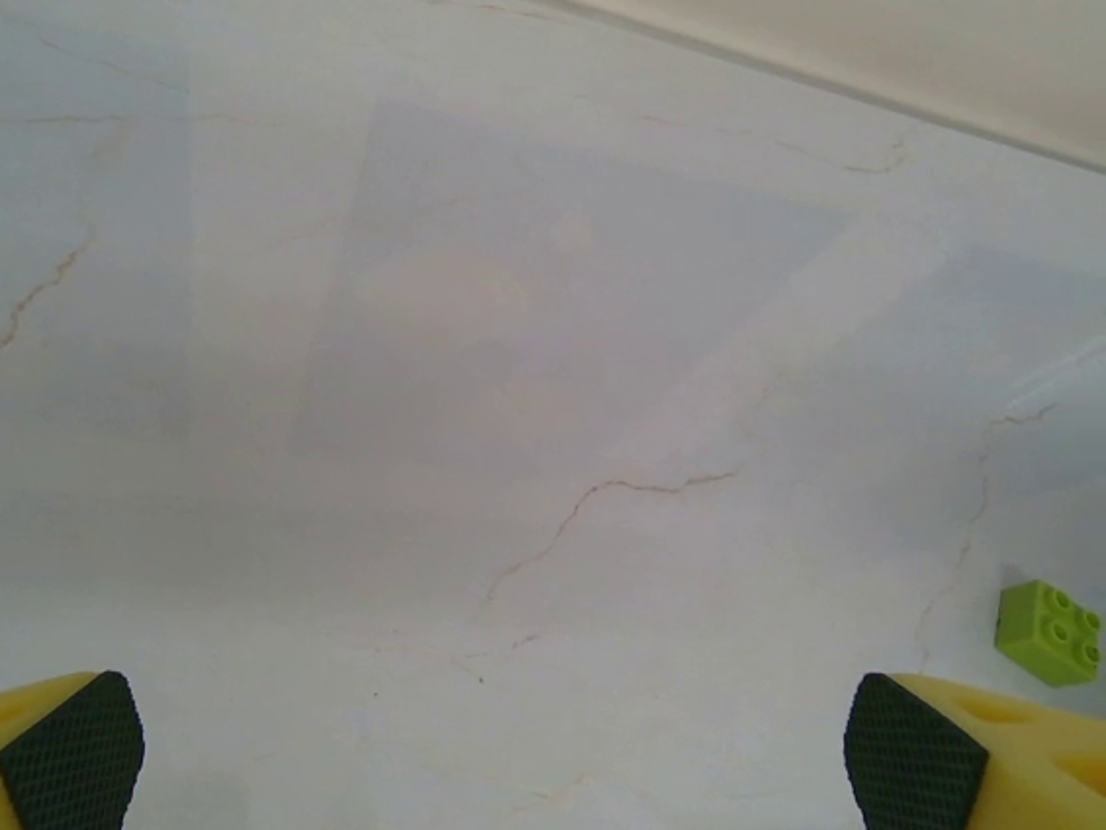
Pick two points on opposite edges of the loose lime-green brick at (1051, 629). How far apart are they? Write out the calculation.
Actual size ≈ 3.6 cm
Edge pixels: (1025, 671), (1071, 598)
Size in the image = √((1071 − 1025)² + (671 − 598)²) = 86 px
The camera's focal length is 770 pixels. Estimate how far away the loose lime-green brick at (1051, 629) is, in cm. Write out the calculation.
Depth = focal length × actual size ÷ size in the image = 770 × 3.6 ÷ 86 = 32.2 cm
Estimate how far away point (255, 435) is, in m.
0.266
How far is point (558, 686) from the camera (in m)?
0.261
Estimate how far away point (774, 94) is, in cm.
46.4
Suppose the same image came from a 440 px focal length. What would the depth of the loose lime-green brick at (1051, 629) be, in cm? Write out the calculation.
Depth = focal length × actual size ÷ size in the image = 440 × 3.6 ÷ 86 = 18.4 cm
